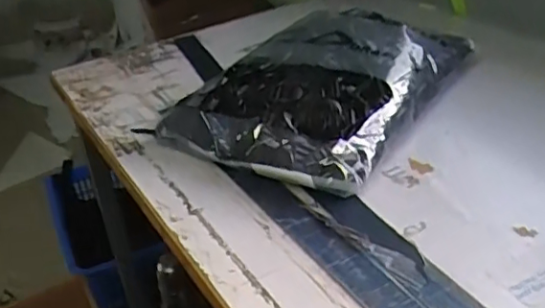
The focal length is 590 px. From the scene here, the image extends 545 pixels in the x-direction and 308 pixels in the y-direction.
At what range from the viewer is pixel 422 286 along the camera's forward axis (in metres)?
0.482

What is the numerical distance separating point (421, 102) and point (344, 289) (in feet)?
0.982

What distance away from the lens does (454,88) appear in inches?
29.46

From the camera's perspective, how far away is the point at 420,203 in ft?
1.861

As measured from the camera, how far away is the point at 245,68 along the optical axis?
0.749 metres

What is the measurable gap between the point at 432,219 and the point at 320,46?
32.5cm

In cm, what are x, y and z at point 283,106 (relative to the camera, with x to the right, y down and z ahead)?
(1.3, -5.4, 65.8)

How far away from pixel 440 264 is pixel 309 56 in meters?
0.362

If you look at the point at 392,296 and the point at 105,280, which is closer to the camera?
the point at 392,296

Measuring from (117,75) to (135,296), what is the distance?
1.682 ft

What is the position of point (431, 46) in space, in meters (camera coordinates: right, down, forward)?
(0.205, -0.138, 0.753)

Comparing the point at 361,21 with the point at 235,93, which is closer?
the point at 235,93

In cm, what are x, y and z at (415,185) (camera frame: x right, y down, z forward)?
(14.6, 3.2, 59.9)

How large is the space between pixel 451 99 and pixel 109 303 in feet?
2.722

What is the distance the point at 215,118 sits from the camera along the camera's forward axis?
26.49 inches

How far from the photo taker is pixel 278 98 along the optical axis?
2.195ft

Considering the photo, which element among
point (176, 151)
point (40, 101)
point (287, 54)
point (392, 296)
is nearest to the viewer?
point (392, 296)

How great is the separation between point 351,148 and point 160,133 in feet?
0.766

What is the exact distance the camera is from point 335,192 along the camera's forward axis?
1.882ft

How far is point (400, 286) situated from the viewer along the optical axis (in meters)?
0.483

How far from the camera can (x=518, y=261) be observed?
0.500 metres

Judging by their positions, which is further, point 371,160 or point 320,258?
point 371,160

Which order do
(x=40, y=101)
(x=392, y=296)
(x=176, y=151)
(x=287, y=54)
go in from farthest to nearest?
(x=40, y=101)
(x=287, y=54)
(x=176, y=151)
(x=392, y=296)
